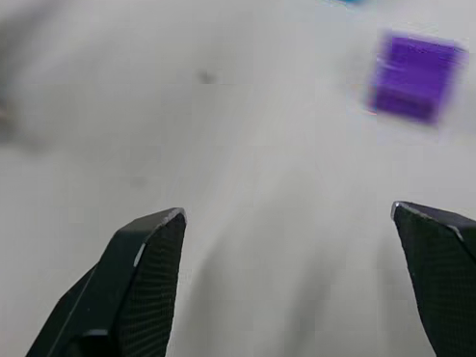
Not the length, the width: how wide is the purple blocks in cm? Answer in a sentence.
The purple blocks is approximately 3.1 cm in width.
